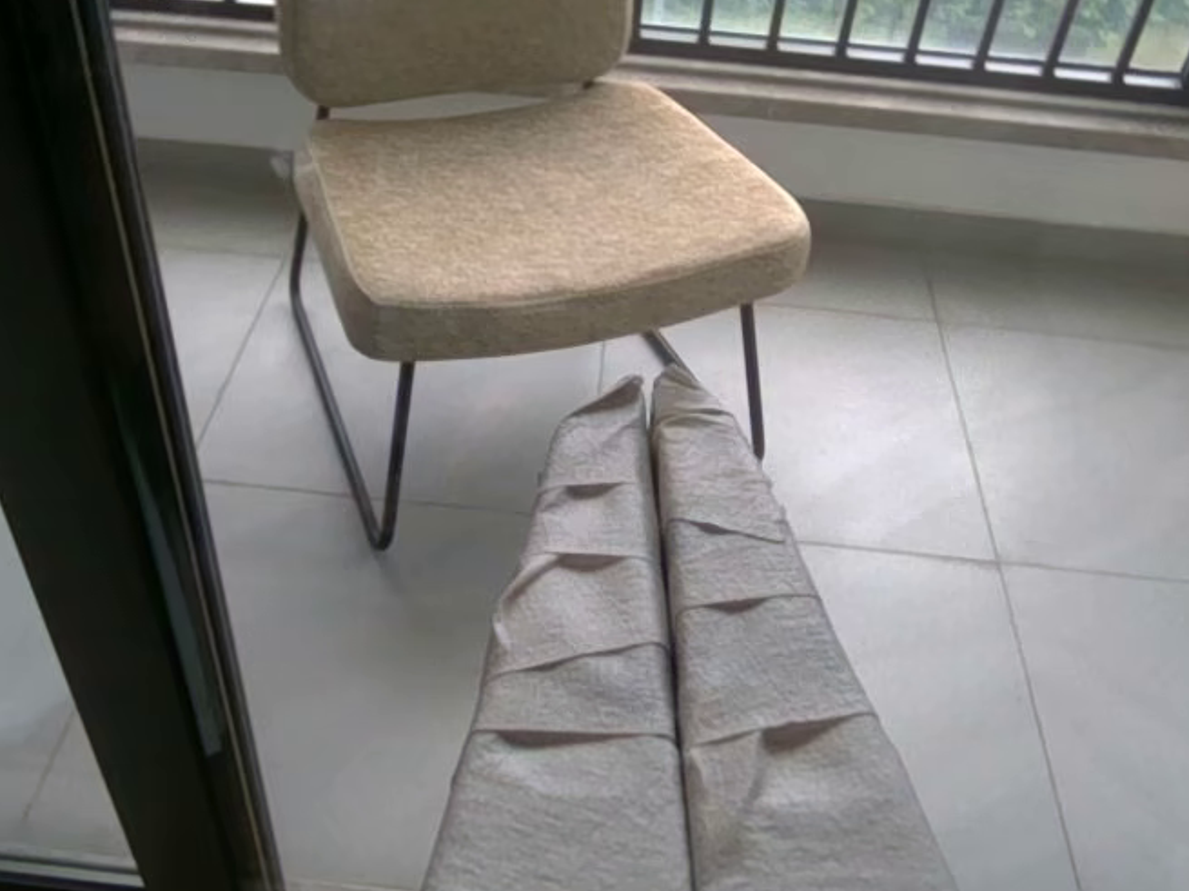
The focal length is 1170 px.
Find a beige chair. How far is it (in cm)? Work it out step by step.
Position in the image: (507, 124)
Edge pixels: (292, 183), (745, 156)
Size in pixels = sqrt((745 - 292)^2 + (183 - 156)^2) = 454 px
Actual size ≈ 62.2 cm
Distance from the camera = focal length * actual size / size in pixels = 1170 * 62.2 / 454 = 160.3 cm
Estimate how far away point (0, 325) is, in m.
0.60
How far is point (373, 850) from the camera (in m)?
1.27
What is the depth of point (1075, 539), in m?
1.64
